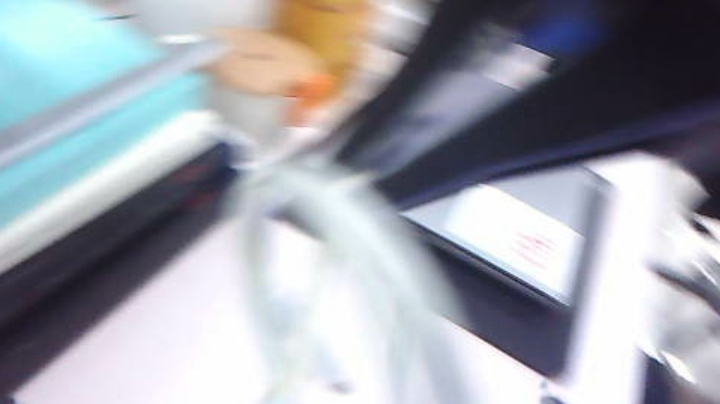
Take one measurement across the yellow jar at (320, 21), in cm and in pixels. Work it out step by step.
Physical size ≈ 9.0 cm
Edges: (278, 12), (366, 31)
Apparent size = √((366 - 278)² + (31 - 12)²) = 90 px
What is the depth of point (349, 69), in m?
0.692
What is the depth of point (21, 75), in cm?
41.6
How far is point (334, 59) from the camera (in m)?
0.649
